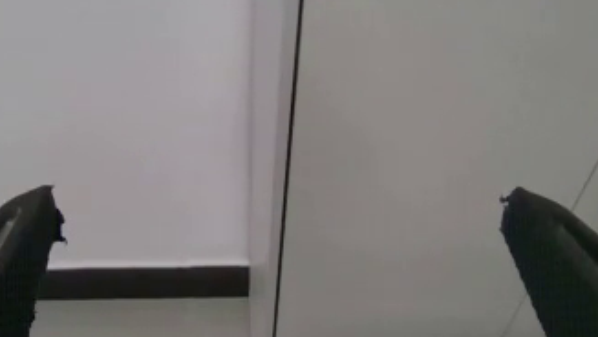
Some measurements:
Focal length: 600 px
Find the difference in distance from the camera, the point at (x=33, y=66) versus the point at (x=355, y=76). (Unit: mm)
221
how far is it the point at (x=529, y=165) to the point at (x=587, y=328)
(Unit: mm)
317
closer to camera: the point at (x=529, y=165) or the point at (x=64, y=271)?
point at (x=529, y=165)
How far from the camera would you say the point at (x=587, y=328) is? (Unit: mm)
104
the depth at the point at (x=139, y=271)? (Unit: mm)
745
What's the depth of the point at (x=30, y=178) in this frame? (Unit: mm)
639
Next, the distance between the point at (x=64, y=271) and the point at (x=30, y=178). (Unit: mm)
150
Next, the distance between the point at (x=33, y=66) and the point at (x=355, y=76). (Unit: mm)
365
